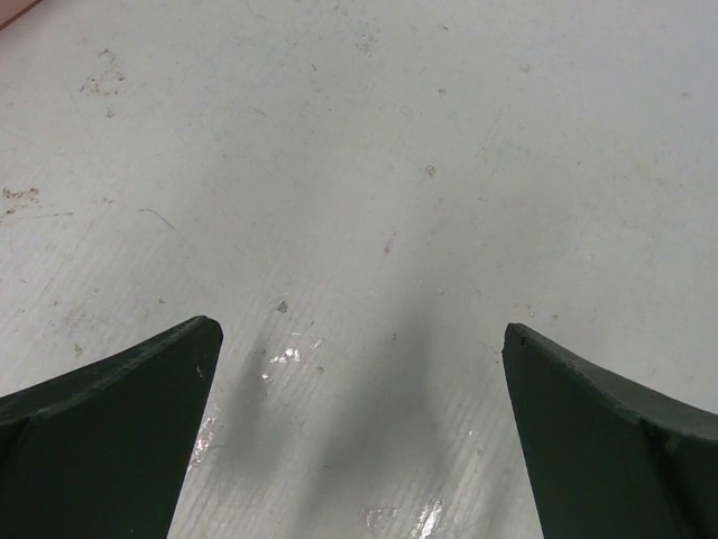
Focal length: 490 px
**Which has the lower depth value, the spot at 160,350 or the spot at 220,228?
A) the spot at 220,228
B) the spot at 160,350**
B

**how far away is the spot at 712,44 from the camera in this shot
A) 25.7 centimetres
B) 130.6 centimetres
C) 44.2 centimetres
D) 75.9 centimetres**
A

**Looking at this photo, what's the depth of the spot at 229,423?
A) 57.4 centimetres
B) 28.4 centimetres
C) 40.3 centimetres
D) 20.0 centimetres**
D

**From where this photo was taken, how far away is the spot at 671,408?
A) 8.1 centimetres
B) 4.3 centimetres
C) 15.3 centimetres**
A

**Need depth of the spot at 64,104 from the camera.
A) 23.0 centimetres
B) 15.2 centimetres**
A

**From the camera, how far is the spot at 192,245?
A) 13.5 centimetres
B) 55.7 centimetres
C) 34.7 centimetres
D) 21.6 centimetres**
D

